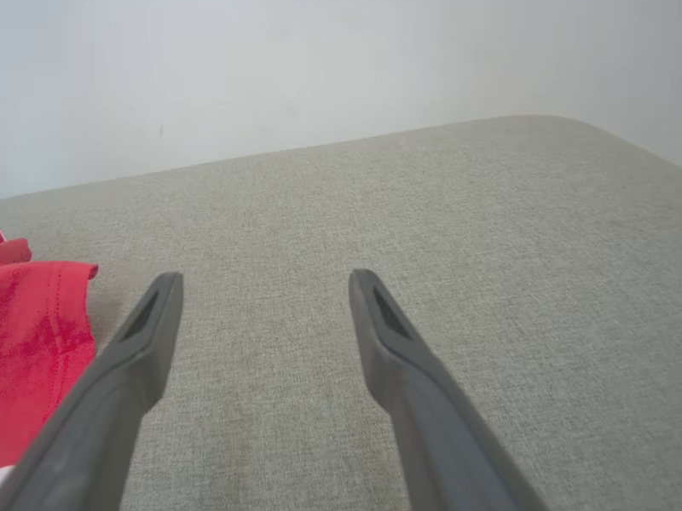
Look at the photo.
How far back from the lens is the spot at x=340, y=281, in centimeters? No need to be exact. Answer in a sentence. Its depth is about 25 cm.
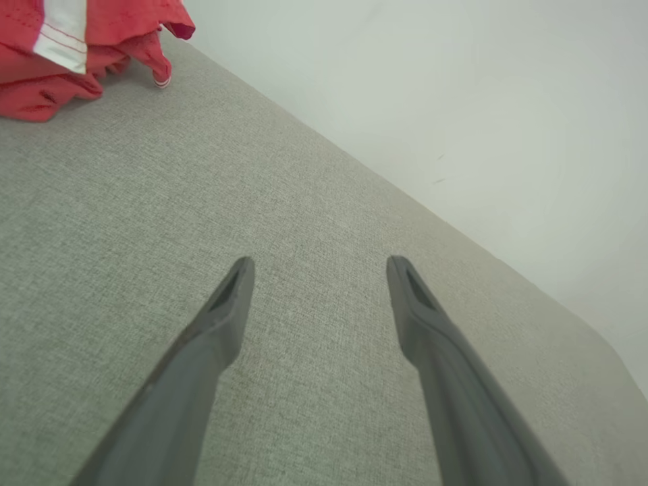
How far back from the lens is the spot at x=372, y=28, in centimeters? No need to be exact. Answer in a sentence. Its depth is about 53 cm.
